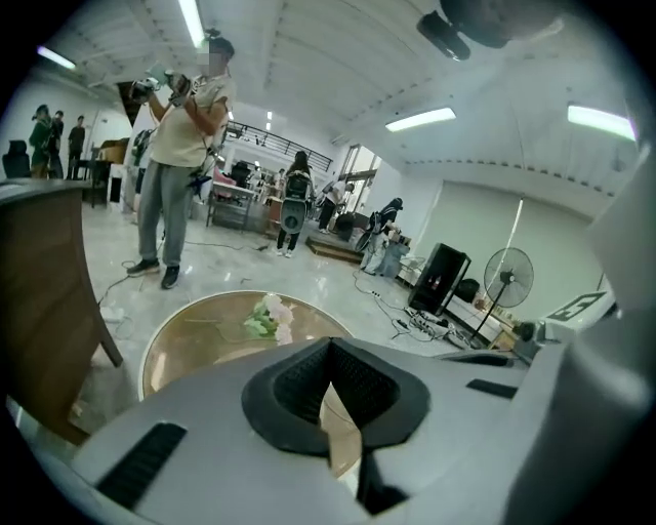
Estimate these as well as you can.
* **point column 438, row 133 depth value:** 71.3 in
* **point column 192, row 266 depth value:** 47.2 in
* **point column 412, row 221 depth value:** 127.3 in
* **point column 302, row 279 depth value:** 72.5 in
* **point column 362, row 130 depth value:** 105.1 in
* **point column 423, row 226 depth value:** 120.1 in
